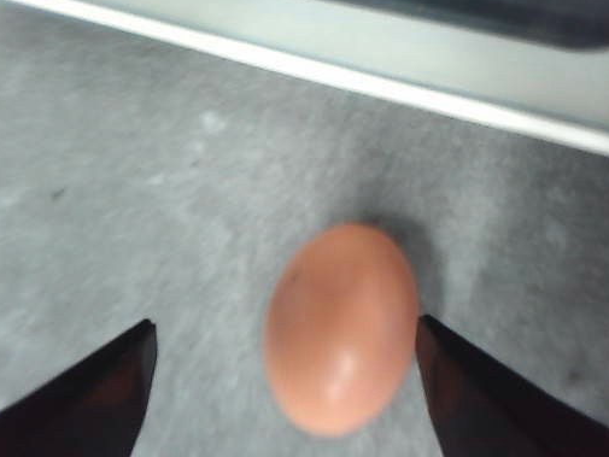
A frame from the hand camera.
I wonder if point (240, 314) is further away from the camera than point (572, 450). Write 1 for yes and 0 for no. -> 1
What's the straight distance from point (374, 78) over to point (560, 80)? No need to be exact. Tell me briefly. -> Straight-line distance, point (374, 78) to point (560, 80): 52 millimeters.
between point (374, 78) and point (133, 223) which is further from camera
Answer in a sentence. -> Of point (374, 78) and point (133, 223), the more distant from the viewpoint is point (133, 223).
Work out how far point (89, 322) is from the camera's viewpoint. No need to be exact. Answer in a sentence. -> The estimated depth of point (89, 322) from the camera is 199 millimeters.
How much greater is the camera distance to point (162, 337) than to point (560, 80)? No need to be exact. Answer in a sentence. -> Seen from the camera, point (162, 337) lies further off than point (560, 80) by about 67 millimeters.
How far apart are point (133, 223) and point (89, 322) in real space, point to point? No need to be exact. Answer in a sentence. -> The direct distance between point (133, 223) and point (89, 322) works out to 39 millimeters.
